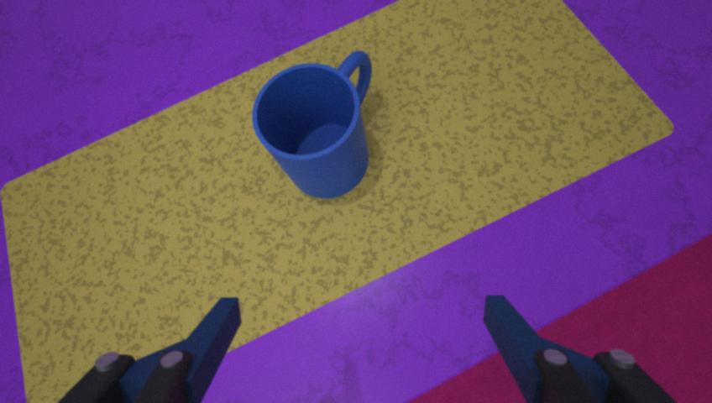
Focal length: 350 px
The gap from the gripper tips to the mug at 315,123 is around 0.210 meters.
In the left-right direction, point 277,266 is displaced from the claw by 0.063 meters to the left.
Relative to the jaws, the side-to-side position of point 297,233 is 0.049 meters to the left.
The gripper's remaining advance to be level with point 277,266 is 0.144 meters.
